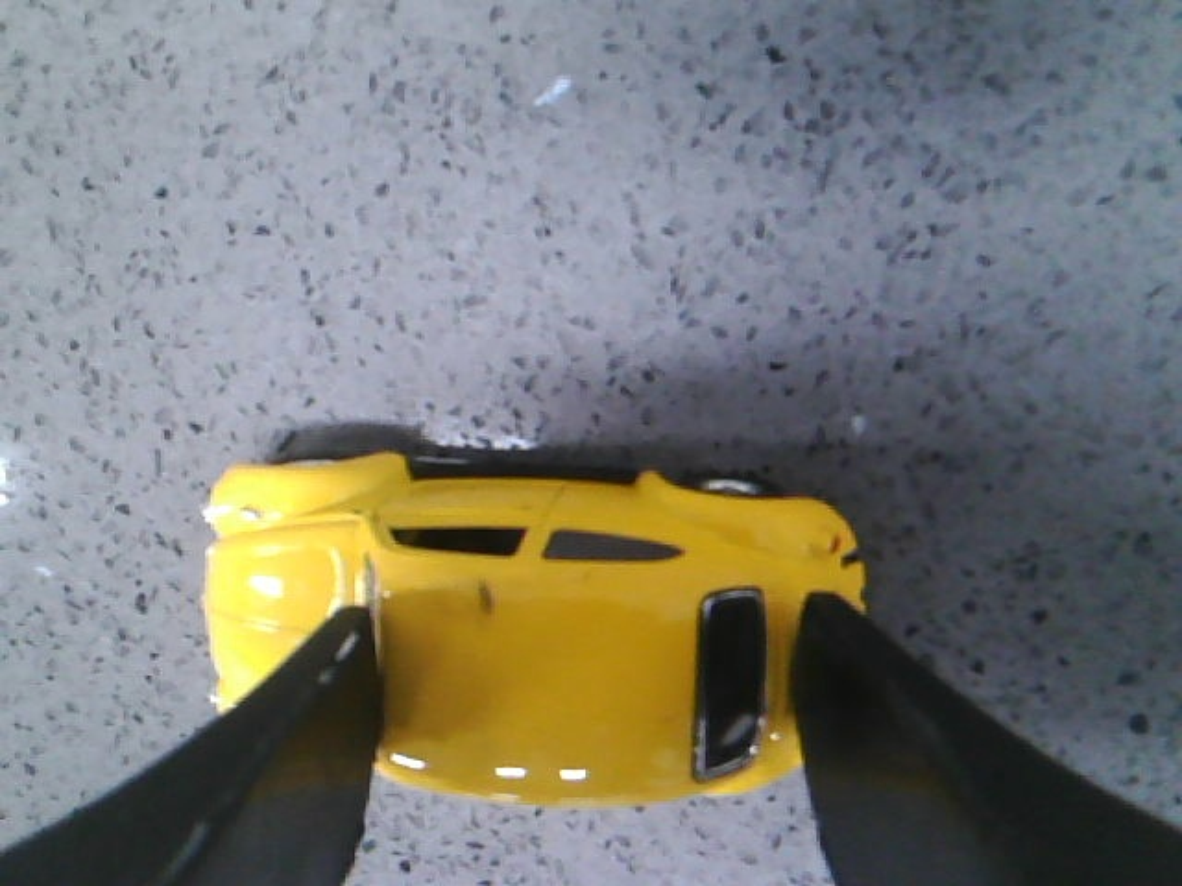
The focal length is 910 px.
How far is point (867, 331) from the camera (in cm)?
14.3
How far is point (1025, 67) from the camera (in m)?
0.134
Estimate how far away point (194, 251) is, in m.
0.157
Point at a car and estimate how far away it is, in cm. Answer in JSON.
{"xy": [584, 628], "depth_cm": 11.1}
